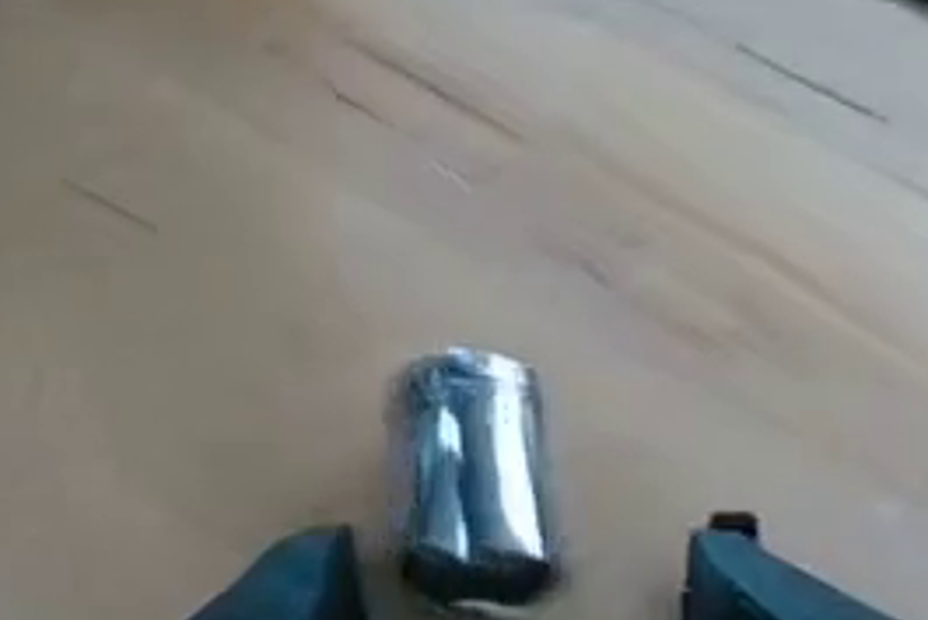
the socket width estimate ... 15 mm
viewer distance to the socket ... 105 mm
